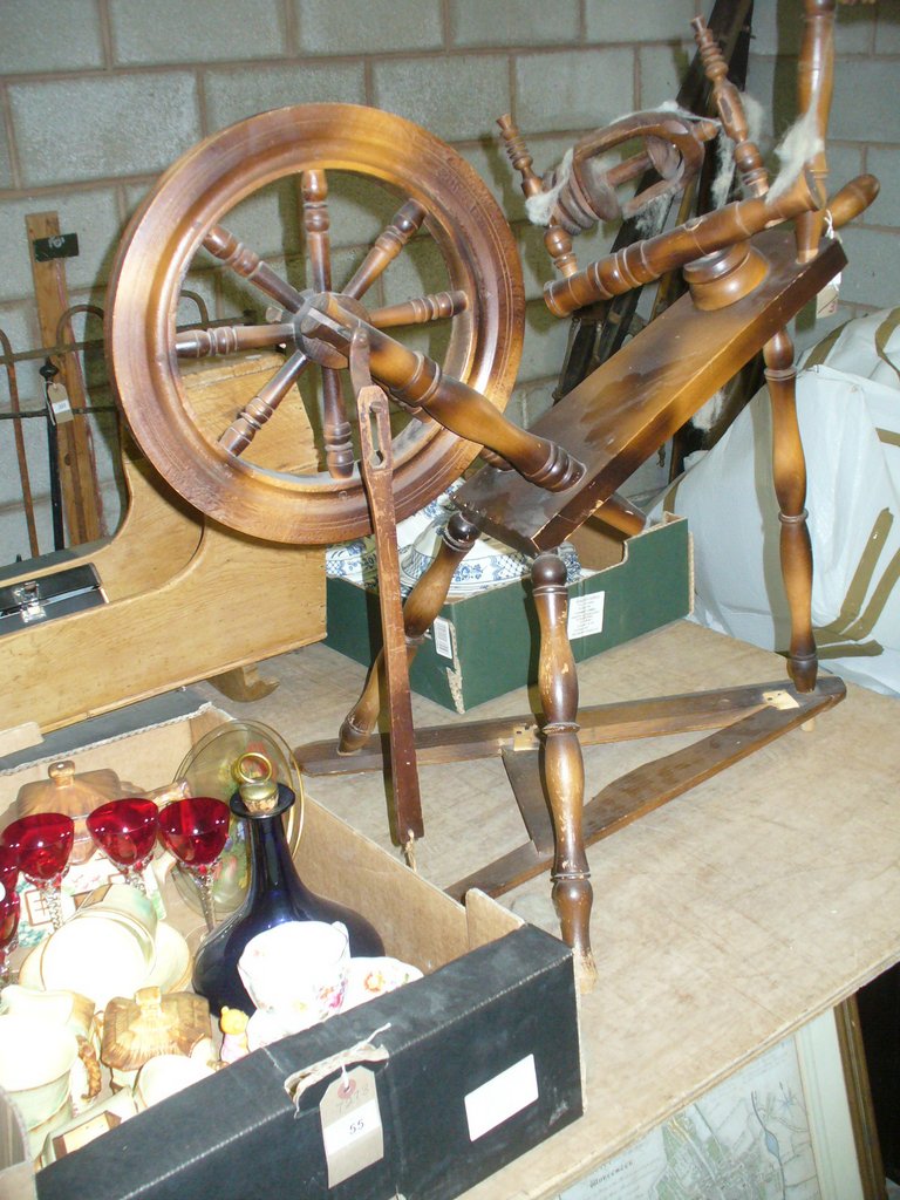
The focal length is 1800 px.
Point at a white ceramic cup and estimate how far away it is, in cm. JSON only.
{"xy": [298, 970], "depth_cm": 140.6}
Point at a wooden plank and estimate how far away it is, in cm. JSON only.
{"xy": [529, 730], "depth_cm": 193.7}
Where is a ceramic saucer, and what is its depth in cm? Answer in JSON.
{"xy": [110, 975], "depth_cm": 151.6}
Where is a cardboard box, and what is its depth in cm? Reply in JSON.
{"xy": [509, 618], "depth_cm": 200.4}
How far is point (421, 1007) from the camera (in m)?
1.325
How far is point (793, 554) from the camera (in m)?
1.918
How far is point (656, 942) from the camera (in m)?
1.643
